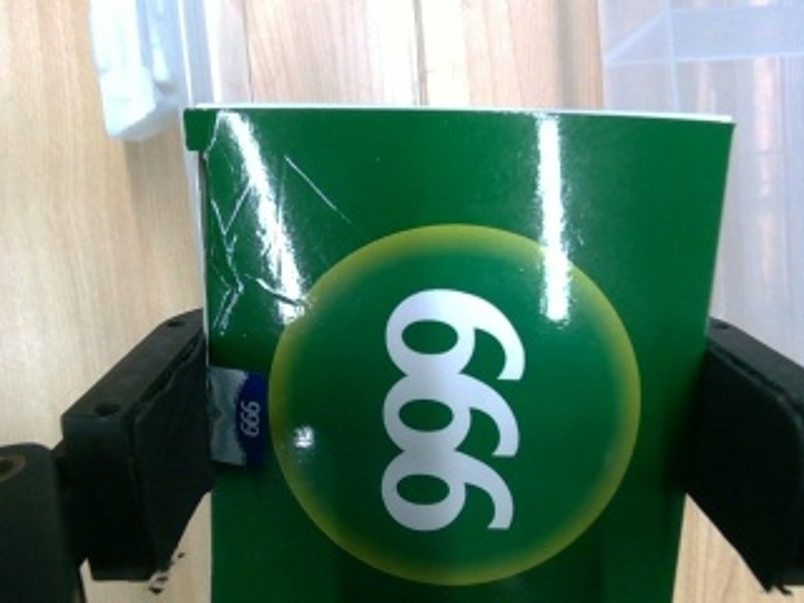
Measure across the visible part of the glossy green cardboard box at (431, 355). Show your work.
True size: about 7.2 cm
Edges: (209, 355), (699, 355)
Size in pixels = 699 - 209 = 490 px
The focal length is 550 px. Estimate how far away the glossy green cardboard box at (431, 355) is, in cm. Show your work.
Distance = focal length * true size / size in pixels = 550 * 7.2 / 490 = 8.1 cm
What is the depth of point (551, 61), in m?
0.254
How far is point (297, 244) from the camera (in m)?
0.077
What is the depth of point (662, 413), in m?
0.080
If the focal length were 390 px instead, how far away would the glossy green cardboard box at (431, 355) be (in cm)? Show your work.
Distance = focal length * true size / size in pixels = 390 * 7.2 / 490 = 5.7 cm
